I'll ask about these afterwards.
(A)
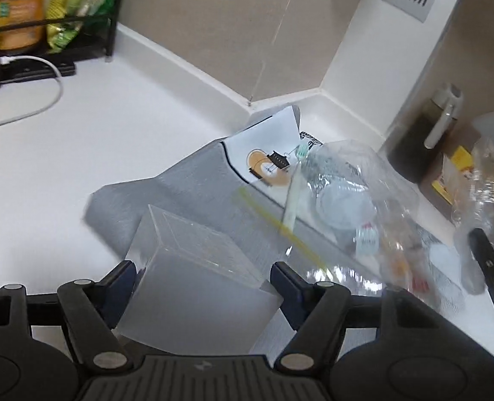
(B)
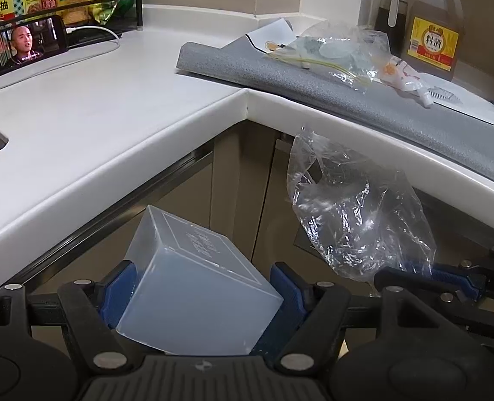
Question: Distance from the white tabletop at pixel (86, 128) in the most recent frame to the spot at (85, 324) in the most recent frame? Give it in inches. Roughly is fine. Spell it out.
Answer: ten inches

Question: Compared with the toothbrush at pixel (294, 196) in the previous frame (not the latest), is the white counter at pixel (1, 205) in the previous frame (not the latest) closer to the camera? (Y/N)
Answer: Y

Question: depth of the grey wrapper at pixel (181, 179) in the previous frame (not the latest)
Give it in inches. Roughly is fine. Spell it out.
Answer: thirteen inches

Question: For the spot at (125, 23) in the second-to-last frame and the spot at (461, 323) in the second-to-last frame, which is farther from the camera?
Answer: the spot at (125, 23) in the second-to-last frame

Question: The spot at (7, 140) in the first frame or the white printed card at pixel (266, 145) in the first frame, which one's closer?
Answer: the spot at (7, 140) in the first frame

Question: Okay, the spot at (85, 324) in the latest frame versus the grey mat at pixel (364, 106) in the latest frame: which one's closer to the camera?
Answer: the spot at (85, 324) in the latest frame

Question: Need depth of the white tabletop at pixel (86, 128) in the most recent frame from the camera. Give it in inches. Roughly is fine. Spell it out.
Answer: ten inches

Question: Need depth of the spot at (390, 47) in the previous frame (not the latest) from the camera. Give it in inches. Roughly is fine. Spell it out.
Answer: eighteen inches

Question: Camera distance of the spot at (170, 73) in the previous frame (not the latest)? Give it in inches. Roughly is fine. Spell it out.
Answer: seventeen inches

